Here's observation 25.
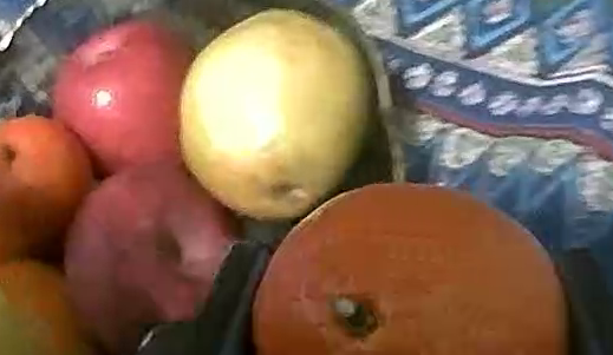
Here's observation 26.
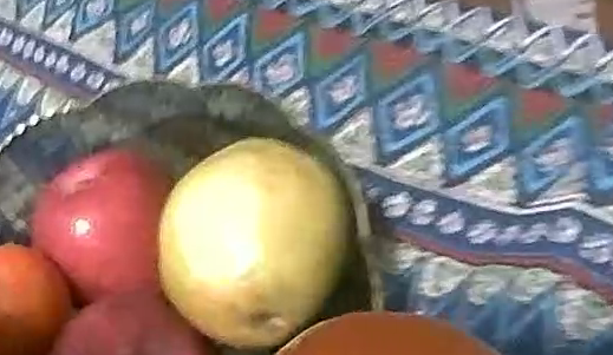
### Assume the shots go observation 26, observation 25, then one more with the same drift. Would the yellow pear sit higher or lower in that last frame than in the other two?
Higher.

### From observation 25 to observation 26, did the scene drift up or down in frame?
Down.

